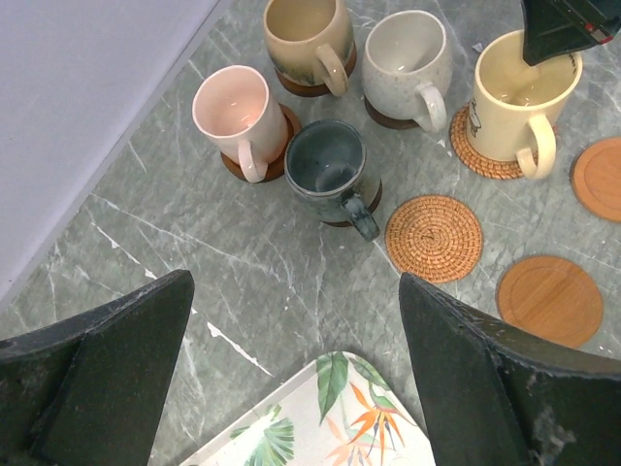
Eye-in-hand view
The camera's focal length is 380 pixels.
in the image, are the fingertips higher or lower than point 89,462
The fingertips are higher in the image.
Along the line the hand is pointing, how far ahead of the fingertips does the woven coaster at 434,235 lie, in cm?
18.1 centimeters ahead.
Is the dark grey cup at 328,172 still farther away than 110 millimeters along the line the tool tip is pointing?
Yes.
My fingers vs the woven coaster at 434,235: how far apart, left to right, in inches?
Roughly 5.1 inches to the right.
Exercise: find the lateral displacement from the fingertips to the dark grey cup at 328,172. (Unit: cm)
Just about 1.7 centimeters to the right.
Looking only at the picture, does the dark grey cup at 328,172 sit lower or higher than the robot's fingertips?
The dark grey cup at 328,172 is higher in the picture.
